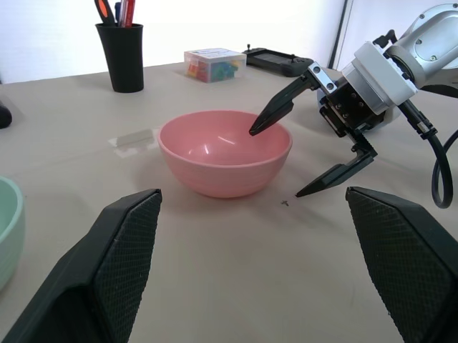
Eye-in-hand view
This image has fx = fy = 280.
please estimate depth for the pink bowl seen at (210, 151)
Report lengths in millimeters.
337 millimeters
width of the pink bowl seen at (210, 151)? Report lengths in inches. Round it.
4 inches
